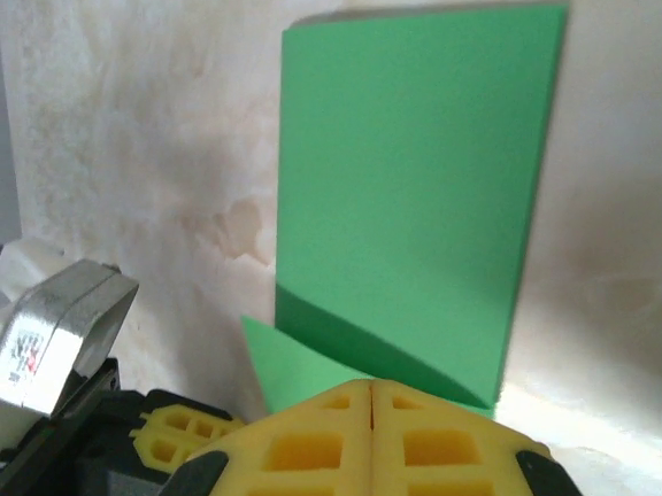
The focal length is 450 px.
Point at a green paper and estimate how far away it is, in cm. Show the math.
Pixel: (414, 116)
Edge pixels: (366, 371), (426, 13)
Span in the image = √((426 − 366)² + (371 − 13)²) = 363 px
True span ≈ 11.0 cm
Distance from the camera = focal length × true span ÷ span in the image = 450 × 11.0 ÷ 363 = 13.6 cm
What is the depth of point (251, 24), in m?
0.17
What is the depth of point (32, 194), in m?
0.49
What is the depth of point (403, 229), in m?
0.13
